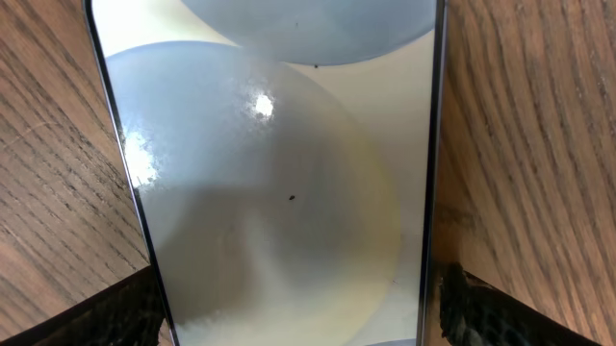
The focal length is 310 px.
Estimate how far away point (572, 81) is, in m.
0.081
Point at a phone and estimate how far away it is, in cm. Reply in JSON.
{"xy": [274, 92], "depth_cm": 7.7}
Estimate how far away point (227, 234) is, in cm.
8.8
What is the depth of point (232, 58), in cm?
7.5
